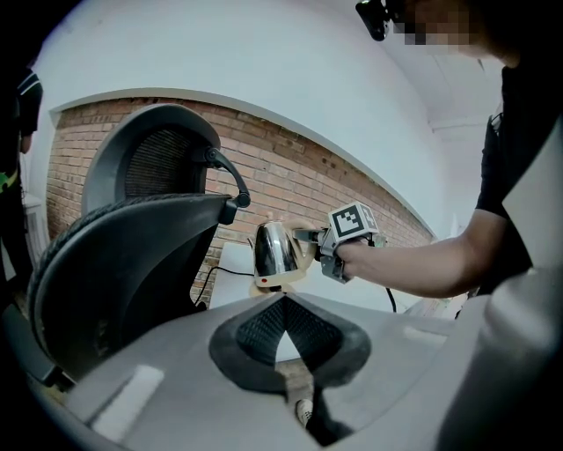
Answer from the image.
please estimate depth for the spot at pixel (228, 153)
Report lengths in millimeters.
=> 610 millimeters
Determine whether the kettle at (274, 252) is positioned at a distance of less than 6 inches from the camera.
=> no
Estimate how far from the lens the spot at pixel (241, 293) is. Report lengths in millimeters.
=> 359 millimeters
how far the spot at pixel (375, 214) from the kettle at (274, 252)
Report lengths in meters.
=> 1.135 meters
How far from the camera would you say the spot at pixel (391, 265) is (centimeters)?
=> 18.8 centimeters
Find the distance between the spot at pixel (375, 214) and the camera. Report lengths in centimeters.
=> 107.6 centimeters
